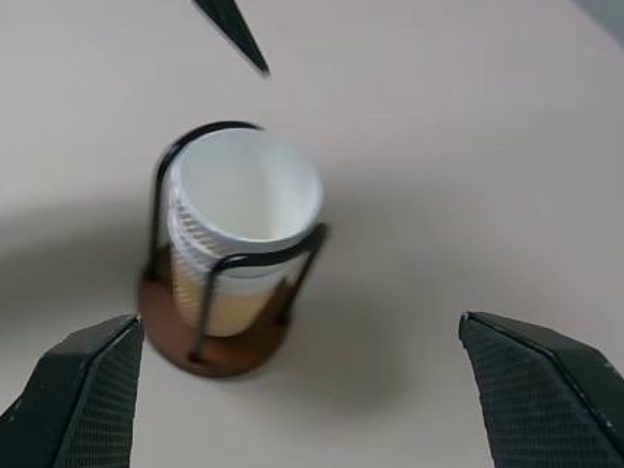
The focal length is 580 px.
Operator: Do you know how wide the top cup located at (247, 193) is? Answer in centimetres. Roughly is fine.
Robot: Maybe 7 cm.
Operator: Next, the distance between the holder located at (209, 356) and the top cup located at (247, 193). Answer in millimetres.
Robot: Just about 127 mm.
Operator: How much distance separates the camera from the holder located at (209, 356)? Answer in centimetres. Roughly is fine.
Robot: Roughly 37 cm.
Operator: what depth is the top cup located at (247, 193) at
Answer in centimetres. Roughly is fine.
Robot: It's 29 cm away.
